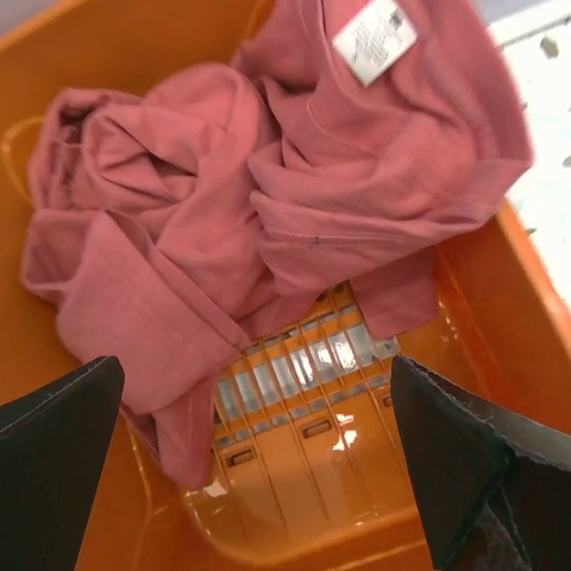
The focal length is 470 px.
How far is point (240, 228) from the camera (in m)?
0.279
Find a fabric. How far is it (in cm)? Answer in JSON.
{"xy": [205, 202], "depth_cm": 26.9}
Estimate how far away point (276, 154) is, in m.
0.261
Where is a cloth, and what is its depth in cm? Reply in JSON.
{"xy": [384, 169], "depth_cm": 19.7}
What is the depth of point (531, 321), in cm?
20.7
